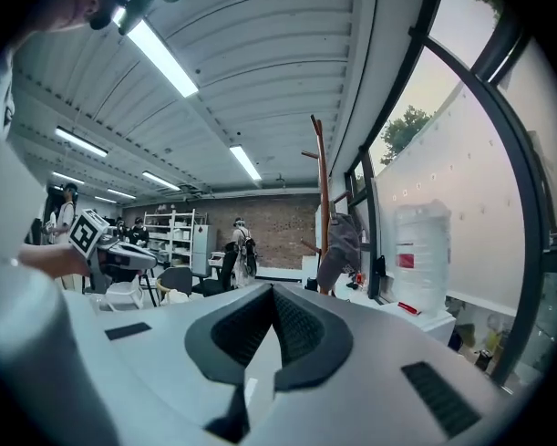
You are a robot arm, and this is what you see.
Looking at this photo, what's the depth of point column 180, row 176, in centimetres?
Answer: Maybe 324.8 cm.
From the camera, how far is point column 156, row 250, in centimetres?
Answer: Estimated at 407.3 cm.
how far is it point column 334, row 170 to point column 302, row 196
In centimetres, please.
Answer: About 138.1 cm.
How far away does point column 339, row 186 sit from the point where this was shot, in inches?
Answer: Roughly 110.2 in from the viewpoint.
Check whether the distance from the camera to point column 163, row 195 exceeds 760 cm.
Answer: no
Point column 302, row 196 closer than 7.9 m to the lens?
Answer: yes
